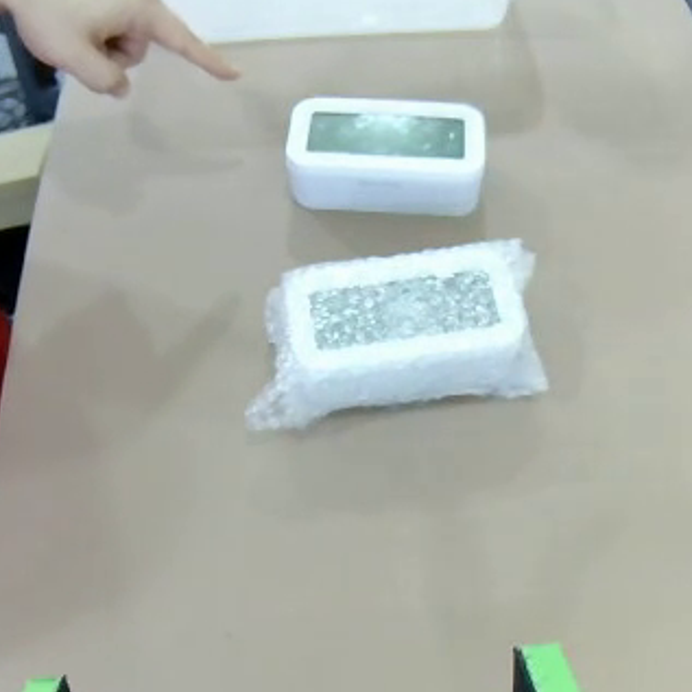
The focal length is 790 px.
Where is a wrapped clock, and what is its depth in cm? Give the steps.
Position in the image: (404, 332)
Edges: (276, 350), (526, 316)
Size in the image = √((526 − 276)² + (350 − 316)²) = 252 px
Actual size ≈ 14.9 cm
Depth = focal length × actual size ÷ size in the image = 790 × 14.9 ÷ 252 = 46.7 cm
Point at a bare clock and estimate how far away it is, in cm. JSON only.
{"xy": [387, 156], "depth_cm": 50.9}
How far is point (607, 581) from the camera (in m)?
0.434
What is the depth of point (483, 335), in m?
0.442
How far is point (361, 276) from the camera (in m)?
0.463
